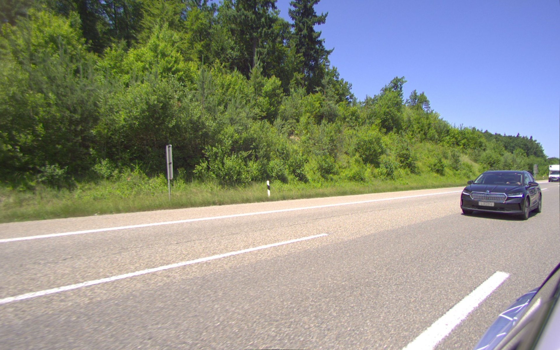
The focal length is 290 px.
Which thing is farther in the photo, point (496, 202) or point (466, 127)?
point (466, 127)

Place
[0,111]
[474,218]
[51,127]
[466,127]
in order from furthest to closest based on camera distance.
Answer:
1. [466,127]
2. [51,127]
3. [0,111]
4. [474,218]

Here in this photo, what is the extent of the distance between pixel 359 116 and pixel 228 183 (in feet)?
106

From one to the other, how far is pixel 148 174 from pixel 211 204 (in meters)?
5.16

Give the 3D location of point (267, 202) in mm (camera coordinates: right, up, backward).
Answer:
(-405, -1444, -14175)

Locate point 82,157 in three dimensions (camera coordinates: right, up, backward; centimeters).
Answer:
(-964, 67, -1444)

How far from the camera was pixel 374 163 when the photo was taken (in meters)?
31.4

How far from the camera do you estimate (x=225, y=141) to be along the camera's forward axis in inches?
768

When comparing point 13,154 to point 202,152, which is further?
point 202,152

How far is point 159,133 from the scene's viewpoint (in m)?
15.7

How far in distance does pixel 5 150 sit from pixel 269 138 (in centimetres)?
1502

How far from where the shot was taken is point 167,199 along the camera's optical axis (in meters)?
11.8

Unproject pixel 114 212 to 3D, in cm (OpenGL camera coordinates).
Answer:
(-576, -140, -1033)

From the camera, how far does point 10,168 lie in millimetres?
12256

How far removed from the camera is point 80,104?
13.7 metres

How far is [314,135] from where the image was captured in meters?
32.7

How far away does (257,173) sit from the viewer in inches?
773

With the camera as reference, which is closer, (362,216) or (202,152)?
(362,216)

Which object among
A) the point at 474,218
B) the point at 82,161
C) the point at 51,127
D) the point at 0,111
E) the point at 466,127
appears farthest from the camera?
the point at 466,127

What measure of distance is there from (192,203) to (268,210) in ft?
11.4

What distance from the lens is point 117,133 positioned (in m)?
14.9

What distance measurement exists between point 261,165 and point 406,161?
78.1 ft

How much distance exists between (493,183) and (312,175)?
13.7 m
